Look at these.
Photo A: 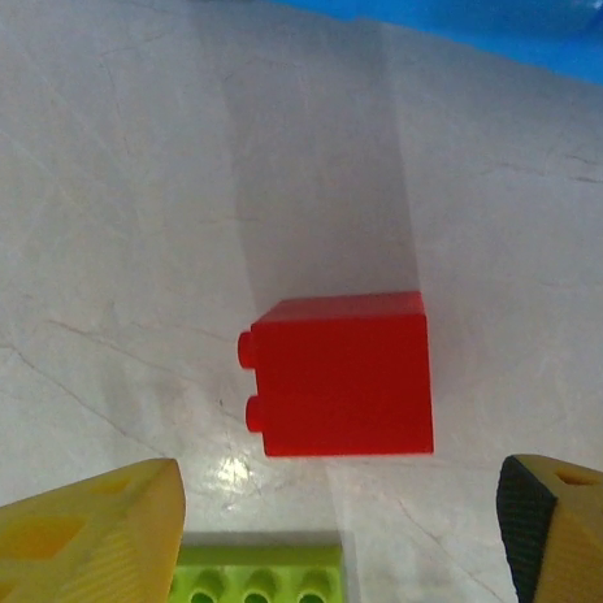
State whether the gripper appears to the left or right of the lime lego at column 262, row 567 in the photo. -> right
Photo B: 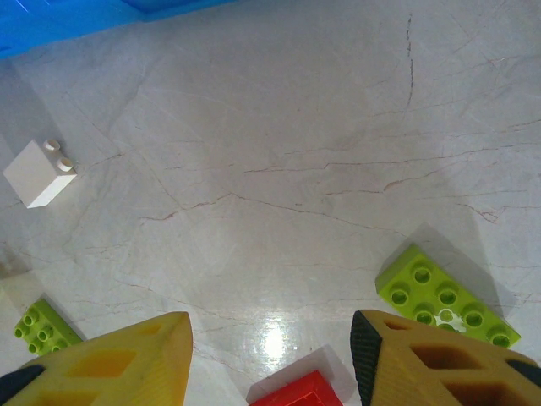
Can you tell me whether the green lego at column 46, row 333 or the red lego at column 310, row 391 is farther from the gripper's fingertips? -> the green lego
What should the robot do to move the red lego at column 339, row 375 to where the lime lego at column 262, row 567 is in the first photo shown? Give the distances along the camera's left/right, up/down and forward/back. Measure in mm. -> left by 22 millimetres; down by 62 millimetres; forward by 38 millimetres
